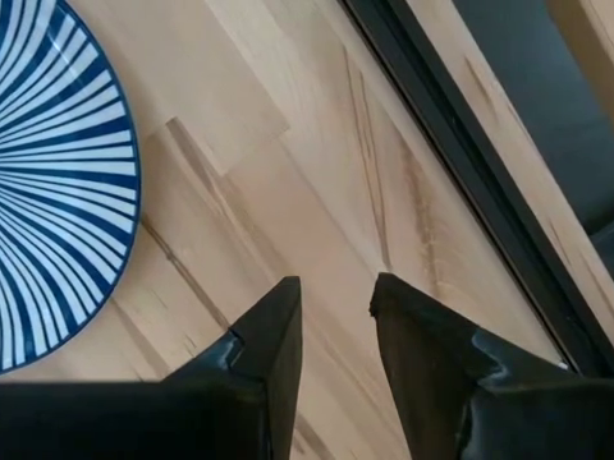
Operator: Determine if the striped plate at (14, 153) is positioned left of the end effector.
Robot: yes
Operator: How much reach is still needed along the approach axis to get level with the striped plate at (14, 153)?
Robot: about 4.3 in
